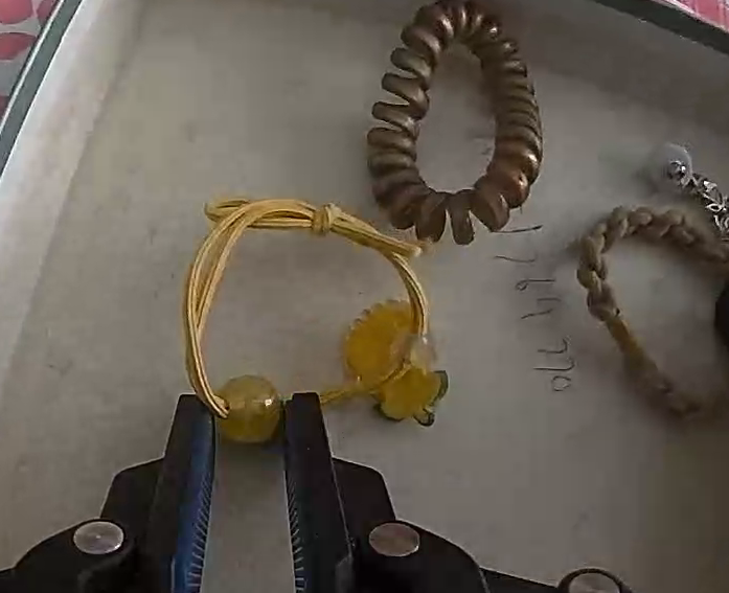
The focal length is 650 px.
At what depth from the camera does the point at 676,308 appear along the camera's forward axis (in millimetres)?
150

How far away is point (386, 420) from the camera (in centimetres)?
13.4

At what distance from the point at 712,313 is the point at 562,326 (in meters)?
0.046

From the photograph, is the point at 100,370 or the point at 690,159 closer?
the point at 100,370

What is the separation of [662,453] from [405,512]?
0.065 m

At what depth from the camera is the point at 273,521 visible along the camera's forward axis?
12.7 cm

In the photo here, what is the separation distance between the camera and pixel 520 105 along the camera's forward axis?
14.4cm

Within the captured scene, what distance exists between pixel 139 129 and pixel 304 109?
39mm

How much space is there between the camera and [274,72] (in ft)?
0.484

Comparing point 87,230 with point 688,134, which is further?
point 688,134

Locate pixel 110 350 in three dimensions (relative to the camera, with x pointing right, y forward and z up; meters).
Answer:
(-0.054, 0.130, -0.012)

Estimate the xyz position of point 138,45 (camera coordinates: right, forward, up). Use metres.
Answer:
(-0.055, 0.145, 0.063)

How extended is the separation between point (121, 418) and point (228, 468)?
0.025m

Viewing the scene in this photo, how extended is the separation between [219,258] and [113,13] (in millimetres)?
66

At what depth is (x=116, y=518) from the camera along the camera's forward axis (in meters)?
0.085

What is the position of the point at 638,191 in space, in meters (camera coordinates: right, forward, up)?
(0.071, 0.154, 0.025)

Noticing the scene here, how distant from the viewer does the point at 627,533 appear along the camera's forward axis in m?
0.137

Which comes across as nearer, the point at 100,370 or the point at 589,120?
the point at 100,370

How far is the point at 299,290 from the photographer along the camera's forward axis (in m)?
0.137

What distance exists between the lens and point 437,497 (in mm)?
132

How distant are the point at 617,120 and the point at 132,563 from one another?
0.493 ft
